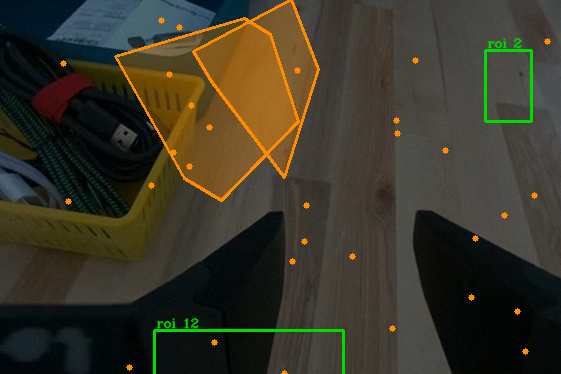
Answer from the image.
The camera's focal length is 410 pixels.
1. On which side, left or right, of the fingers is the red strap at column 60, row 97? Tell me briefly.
Going by the photo, left.
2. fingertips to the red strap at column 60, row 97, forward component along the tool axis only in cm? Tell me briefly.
Approximately 12.5 cm.
